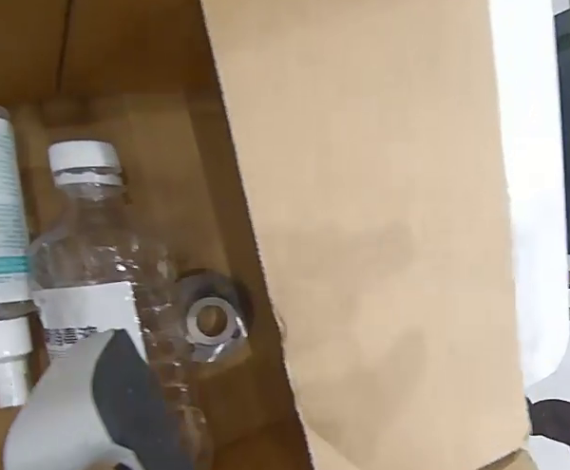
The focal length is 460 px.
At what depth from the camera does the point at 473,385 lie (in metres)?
0.204

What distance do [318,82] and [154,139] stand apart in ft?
0.465

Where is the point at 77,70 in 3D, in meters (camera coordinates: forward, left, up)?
(0.245, 0.093, 0.073)

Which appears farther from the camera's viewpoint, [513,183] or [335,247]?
[513,183]

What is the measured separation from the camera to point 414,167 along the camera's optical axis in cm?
19.5

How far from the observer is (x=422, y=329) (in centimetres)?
19.9

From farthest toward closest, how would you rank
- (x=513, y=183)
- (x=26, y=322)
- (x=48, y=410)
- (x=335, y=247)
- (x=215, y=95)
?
(x=513, y=183) > (x=215, y=95) > (x=26, y=322) > (x=335, y=247) > (x=48, y=410)

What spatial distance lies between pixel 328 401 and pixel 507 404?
0.327 ft

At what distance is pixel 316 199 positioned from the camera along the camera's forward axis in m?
0.185

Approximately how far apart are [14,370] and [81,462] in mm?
179

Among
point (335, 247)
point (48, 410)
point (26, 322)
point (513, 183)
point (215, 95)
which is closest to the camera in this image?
point (48, 410)

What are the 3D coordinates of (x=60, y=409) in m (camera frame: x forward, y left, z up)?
(0.087, 0.042, -0.032)

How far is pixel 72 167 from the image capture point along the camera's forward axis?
0.778 feet

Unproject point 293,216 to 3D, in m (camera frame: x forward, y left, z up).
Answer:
(0.184, -0.003, 0.007)

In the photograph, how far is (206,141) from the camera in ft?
1.021

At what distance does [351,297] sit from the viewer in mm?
189

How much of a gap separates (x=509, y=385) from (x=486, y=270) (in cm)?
6.1

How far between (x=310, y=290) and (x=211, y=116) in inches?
6.58

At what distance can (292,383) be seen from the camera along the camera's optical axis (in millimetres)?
184

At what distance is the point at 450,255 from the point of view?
0.205m

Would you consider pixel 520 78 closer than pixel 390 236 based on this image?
No

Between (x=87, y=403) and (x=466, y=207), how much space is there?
176 millimetres
